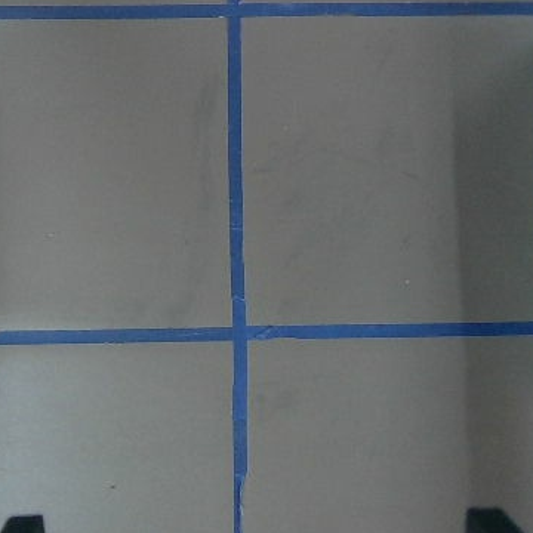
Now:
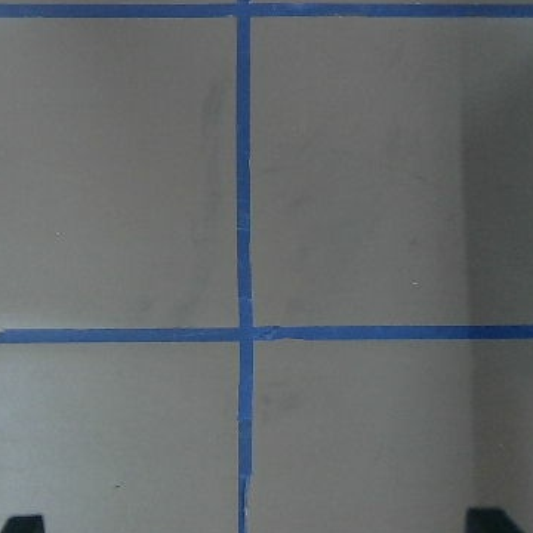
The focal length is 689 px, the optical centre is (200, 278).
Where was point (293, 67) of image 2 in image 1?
[284, 67]
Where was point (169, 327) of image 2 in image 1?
[163, 328]
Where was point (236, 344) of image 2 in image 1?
[230, 343]
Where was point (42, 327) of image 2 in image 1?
[36, 329]
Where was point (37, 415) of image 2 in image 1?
[32, 416]
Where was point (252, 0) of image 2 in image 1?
[242, 1]
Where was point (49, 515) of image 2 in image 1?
[47, 516]
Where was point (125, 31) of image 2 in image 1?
[116, 33]
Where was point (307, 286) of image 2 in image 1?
[300, 285]
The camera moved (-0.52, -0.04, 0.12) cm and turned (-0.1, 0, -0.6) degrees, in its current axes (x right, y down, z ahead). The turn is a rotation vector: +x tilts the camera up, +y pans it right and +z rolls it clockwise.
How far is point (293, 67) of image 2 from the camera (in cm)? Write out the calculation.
In image 1: (284, 67)
Lens distortion: small
Without the rotation = (284, 67) rotated by (0.1, 0, 0.6) degrees = (286, 67)
Parallax in x = 286 - 293 = -7 px, too small to triangulate
Depth by eye ~ 51.1 cm
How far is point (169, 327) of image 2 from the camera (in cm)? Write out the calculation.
In image 1: (163, 328)
Lens distortion: small
Without the rotation = (163, 328) rotated by (0.1, 0, 0.6) degrees = (162, 326)
Parallax in x = 162 - 169 = -7 px, too small to triangulate
Depth by eye ~ 50.5 cm
